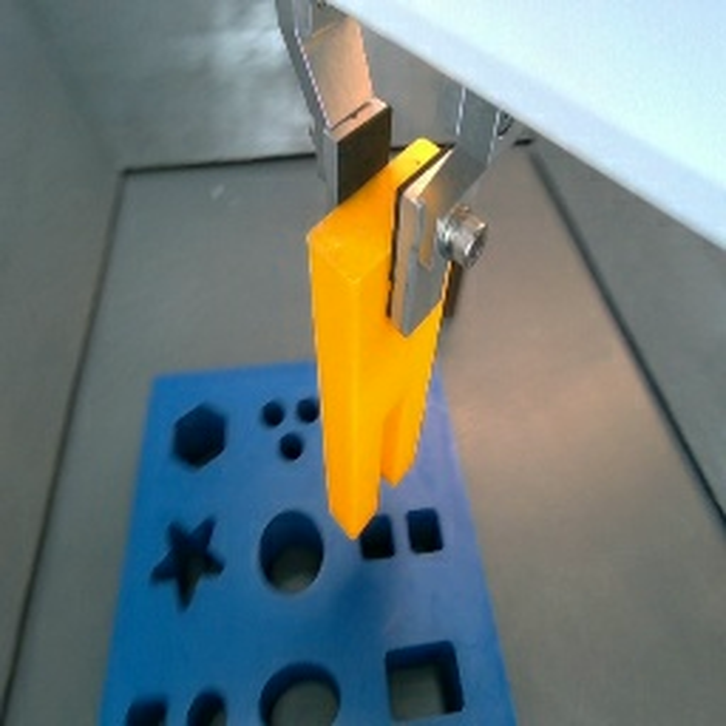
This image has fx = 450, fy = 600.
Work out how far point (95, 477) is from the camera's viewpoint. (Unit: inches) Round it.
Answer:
about 14in
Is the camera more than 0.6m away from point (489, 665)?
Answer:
no
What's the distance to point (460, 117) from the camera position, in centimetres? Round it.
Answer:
about 11cm
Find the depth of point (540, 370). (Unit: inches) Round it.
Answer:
about 17in
